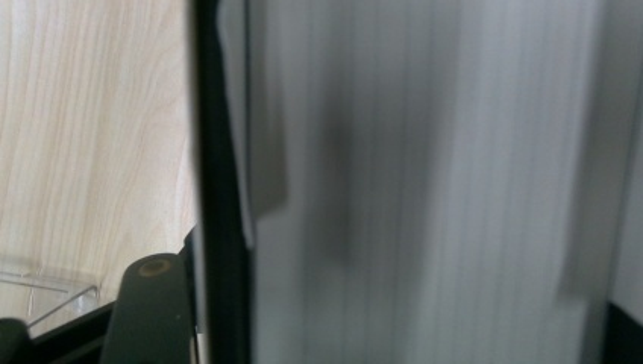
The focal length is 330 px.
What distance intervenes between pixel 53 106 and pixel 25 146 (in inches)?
1.37

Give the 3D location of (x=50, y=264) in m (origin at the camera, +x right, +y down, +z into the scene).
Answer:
(-0.196, 0.059, 0.235)

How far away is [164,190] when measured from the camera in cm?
23.3

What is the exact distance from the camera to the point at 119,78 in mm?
225

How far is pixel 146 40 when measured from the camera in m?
0.22

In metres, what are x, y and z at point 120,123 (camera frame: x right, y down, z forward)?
(-0.140, -0.041, 0.228)

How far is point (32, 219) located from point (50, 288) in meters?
0.05

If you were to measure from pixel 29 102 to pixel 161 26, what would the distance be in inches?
4.12

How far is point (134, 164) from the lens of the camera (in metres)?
0.23

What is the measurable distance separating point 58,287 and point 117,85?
6.00 inches

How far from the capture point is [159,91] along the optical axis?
0.745 ft

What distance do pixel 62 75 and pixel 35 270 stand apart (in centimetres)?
14.1

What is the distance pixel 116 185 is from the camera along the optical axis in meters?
0.23

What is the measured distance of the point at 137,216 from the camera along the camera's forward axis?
9.23 inches

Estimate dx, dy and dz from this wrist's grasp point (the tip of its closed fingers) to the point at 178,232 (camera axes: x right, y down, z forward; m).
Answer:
(-0.113, 0.029, 0.124)

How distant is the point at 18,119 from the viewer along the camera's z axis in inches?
8.86

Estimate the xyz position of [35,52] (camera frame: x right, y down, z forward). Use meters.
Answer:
(-0.194, -0.088, 0.221)

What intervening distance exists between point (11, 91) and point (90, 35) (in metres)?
0.07

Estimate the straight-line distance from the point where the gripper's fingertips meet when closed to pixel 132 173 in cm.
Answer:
18.6

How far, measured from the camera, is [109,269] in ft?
0.78

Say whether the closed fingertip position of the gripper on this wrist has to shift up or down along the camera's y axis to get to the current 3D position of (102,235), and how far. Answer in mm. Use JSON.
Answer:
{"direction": "down", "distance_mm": 31}
